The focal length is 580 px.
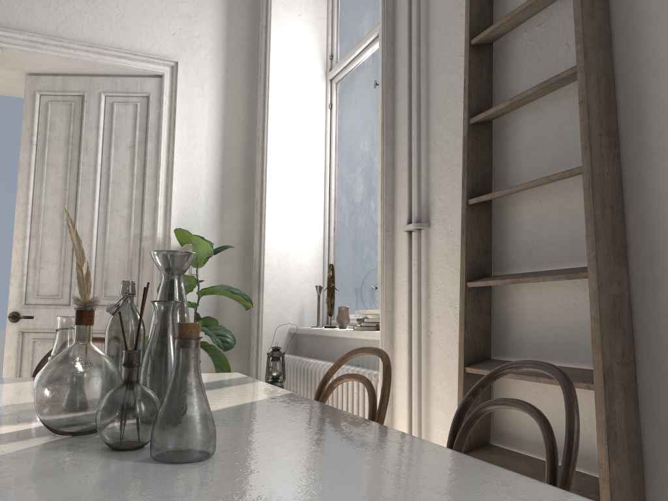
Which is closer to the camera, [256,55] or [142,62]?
[142,62]

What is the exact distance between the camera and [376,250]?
367 centimetres

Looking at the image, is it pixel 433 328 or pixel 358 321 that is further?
pixel 358 321

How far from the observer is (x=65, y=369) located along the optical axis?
105 centimetres

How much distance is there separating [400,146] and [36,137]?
3.18 metres

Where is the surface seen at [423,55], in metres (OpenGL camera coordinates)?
(0.35, 0.79, -2.29)

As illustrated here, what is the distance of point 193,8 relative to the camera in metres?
4.50

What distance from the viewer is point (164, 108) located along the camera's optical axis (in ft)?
14.2

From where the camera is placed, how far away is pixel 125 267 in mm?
4229

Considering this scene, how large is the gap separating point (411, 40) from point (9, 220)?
44.1 m

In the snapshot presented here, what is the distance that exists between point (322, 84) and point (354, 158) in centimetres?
81

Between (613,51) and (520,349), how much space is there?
2.74ft

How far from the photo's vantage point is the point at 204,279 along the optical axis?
4338 millimetres

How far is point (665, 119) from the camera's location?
1.31 m

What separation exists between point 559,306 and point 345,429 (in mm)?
738

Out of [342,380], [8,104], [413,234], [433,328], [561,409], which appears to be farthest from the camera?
[8,104]

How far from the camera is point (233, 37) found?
4614mm

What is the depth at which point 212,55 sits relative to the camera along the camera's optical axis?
14.9 feet

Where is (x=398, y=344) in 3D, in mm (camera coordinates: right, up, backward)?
(260, -359, -2341)

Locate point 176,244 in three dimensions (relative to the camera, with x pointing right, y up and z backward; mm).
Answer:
(-1166, 78, -4281)

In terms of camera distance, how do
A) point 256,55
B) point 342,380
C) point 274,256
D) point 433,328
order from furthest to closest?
point 256,55 > point 274,256 > point 433,328 > point 342,380

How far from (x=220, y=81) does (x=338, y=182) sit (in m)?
1.27

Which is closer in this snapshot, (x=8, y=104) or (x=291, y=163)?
(x=291, y=163)
